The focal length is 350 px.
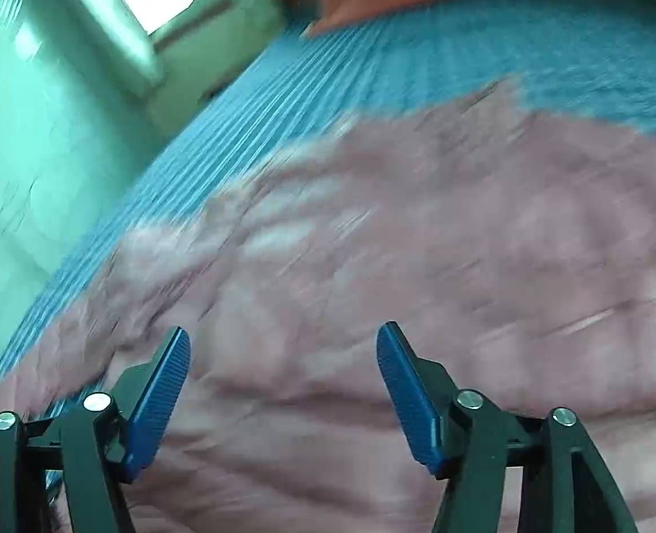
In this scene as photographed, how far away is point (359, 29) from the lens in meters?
0.88

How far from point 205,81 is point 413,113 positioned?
1975 mm

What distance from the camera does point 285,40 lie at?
45.56 inches

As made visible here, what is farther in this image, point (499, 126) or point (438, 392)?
point (499, 126)

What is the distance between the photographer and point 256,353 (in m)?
0.22

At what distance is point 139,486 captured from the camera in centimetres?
17.6

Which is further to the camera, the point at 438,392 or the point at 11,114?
the point at 11,114

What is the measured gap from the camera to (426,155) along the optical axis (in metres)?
0.29

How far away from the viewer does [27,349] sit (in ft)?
1.28

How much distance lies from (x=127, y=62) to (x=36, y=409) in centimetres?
224.0

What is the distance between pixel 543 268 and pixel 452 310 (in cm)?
6.3

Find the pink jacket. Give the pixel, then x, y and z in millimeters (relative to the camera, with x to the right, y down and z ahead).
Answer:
[450,260], at (79, -3, 217)

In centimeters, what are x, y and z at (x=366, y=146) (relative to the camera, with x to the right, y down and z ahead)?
(3.9, -11.3, 31.9)

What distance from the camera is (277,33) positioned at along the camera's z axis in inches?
59.95

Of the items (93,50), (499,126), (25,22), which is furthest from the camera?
(93,50)

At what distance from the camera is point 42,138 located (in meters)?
1.43

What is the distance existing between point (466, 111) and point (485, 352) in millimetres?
248

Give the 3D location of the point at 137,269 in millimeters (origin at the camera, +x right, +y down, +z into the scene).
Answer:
(-185, 5, 309)
